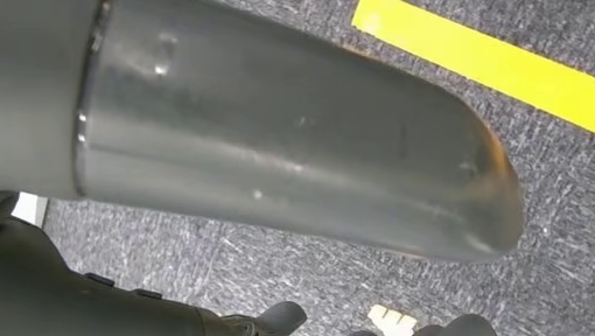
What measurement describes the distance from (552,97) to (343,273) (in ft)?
1.265

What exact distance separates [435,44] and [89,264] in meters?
0.853

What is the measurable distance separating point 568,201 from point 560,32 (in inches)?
7.86

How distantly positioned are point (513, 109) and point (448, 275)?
0.780ft

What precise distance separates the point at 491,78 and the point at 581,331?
336mm

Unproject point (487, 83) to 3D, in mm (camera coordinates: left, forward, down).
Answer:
(-239, 620, -107)

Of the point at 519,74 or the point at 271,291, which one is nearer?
the point at 519,74

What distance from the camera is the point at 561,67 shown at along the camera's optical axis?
57.0 centimetres

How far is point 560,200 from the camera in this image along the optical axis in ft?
1.895

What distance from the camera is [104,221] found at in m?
1.064

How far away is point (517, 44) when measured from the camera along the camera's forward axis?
597 millimetres

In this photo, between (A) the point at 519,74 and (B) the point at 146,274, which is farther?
(B) the point at 146,274

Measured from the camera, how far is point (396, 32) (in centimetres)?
68.4

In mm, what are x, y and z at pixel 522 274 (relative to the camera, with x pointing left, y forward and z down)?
(-289, 608, 137)

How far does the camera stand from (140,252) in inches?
39.92

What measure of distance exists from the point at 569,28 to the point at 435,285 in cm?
36.6

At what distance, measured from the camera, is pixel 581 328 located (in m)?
0.569

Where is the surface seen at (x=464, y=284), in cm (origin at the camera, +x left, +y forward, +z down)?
(-22.8, 65.1, 15.7)

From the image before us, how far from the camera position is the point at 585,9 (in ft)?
1.811

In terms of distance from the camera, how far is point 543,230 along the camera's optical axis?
0.591 m
